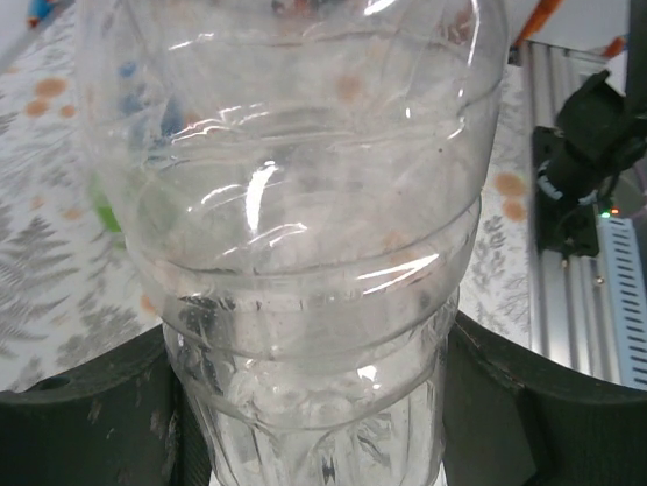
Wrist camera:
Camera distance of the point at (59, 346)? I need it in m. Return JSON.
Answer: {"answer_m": 0.414}
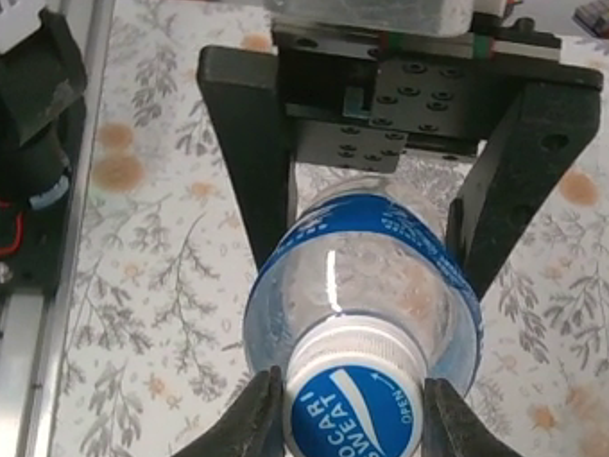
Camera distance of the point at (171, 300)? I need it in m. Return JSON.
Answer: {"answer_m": 0.522}
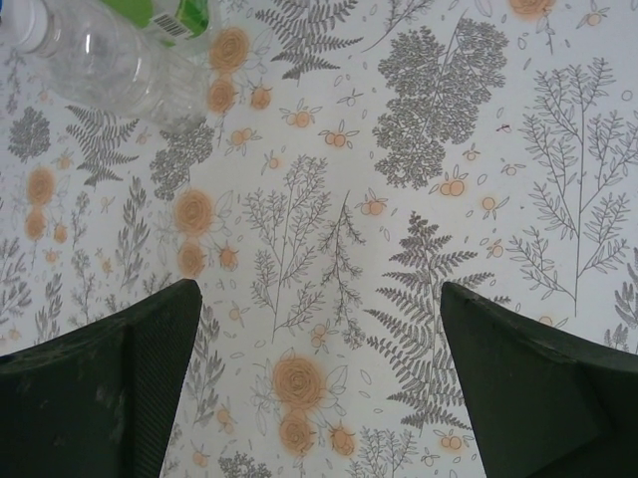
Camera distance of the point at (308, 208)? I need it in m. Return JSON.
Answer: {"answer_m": 0.316}
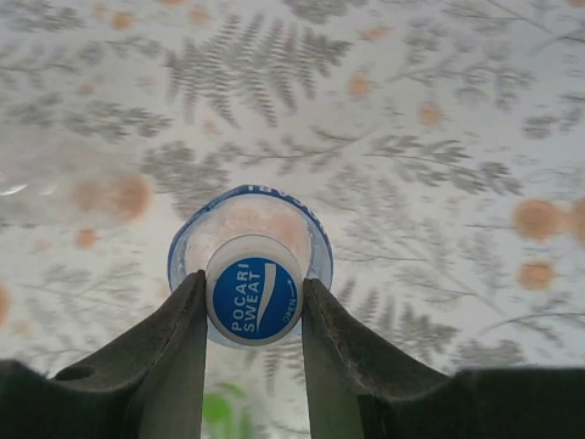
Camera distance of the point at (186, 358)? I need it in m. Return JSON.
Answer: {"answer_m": 0.082}
